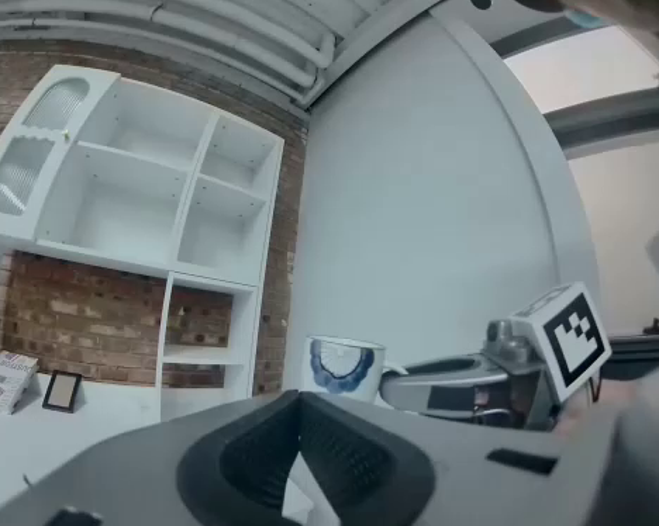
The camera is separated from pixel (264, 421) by 6.3 cm.
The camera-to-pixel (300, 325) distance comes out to 101.9 cm.
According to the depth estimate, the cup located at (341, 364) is 16.0 cm from the camera.
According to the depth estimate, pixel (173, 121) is 67.0 cm from the camera.
